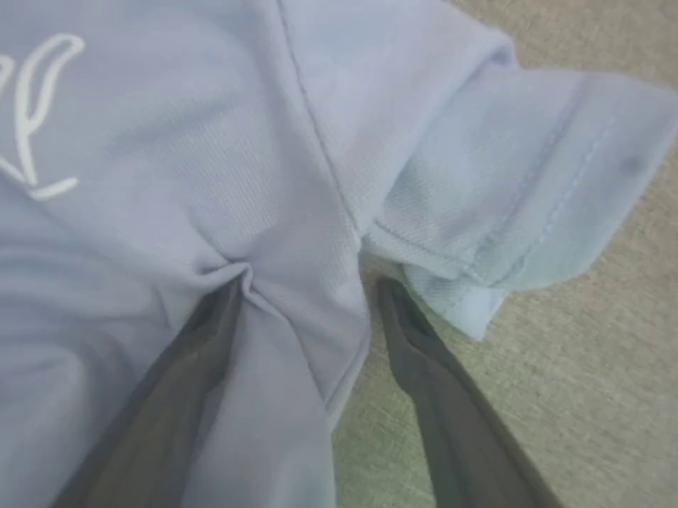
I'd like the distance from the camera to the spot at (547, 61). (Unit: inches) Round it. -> 4 in
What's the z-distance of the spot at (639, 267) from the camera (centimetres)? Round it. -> 11 cm
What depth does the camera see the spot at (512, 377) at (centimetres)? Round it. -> 10 cm
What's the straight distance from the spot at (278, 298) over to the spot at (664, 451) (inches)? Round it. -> 5 in
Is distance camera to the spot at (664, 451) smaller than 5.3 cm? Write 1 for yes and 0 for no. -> 0
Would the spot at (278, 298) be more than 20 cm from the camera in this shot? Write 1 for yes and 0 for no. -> 0
